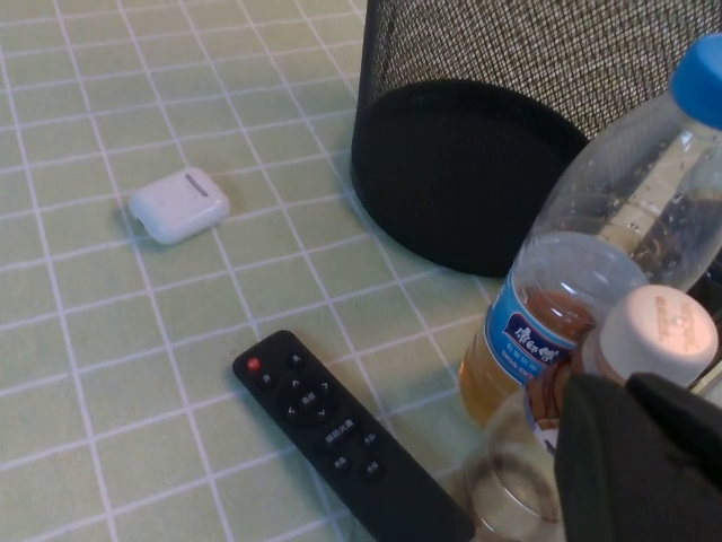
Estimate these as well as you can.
- Which one's nearer, the spot at 718,497 or the spot at 111,128? Use a full sentence.
- The spot at 718,497 and the spot at 111,128 differ in depth, and the closer of them is the spot at 718,497.
- Which one's nearer, the spot at 714,390 or the spot at 540,312? Use a full sentence.
- The spot at 714,390 and the spot at 540,312 differ in depth, and the closer of them is the spot at 540,312.
- Which one's nearer, the spot at 573,303 or the spot at 373,86? Use a full sentence.
- The spot at 573,303 and the spot at 373,86 differ in depth, and the closer of them is the spot at 573,303.
